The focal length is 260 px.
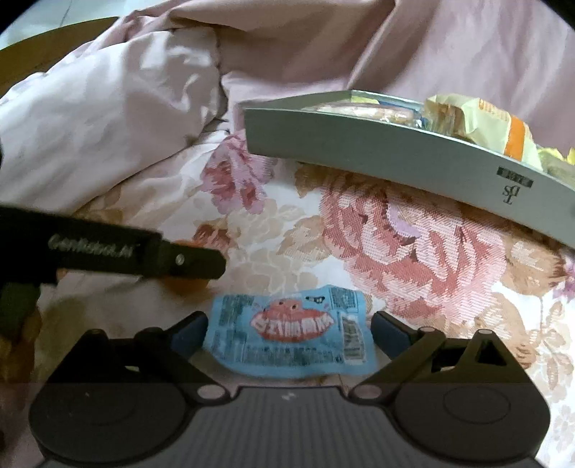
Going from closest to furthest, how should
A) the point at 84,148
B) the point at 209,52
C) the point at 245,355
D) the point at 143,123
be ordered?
the point at 245,355, the point at 84,148, the point at 143,123, the point at 209,52

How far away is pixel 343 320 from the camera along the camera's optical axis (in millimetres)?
133

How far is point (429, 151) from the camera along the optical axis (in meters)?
0.124

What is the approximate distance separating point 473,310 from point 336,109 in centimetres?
16.6

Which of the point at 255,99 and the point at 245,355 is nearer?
the point at 245,355

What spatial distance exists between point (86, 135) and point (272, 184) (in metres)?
0.193

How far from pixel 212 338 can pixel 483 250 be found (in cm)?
17.7

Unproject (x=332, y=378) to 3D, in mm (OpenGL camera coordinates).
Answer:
(20, -60, -114)

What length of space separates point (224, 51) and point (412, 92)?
0.305m

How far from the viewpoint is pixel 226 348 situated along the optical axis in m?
0.116

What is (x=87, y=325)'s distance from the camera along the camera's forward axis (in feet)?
0.446

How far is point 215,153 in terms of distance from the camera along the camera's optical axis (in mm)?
265

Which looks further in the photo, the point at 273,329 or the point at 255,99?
the point at 255,99

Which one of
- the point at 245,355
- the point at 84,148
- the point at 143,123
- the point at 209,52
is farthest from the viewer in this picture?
the point at 209,52

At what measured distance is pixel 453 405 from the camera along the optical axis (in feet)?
0.144

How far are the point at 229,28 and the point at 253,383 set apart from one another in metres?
0.394

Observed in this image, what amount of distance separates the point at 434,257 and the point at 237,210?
6.50 inches

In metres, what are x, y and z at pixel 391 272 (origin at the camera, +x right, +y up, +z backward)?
(0.070, -0.016, -0.174)

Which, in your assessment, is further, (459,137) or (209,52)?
(209,52)

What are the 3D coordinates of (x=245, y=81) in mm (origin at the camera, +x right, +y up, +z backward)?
(-63, 239, -320)

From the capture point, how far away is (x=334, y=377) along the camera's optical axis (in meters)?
0.114

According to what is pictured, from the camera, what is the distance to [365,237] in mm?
186

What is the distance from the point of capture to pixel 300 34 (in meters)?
0.266
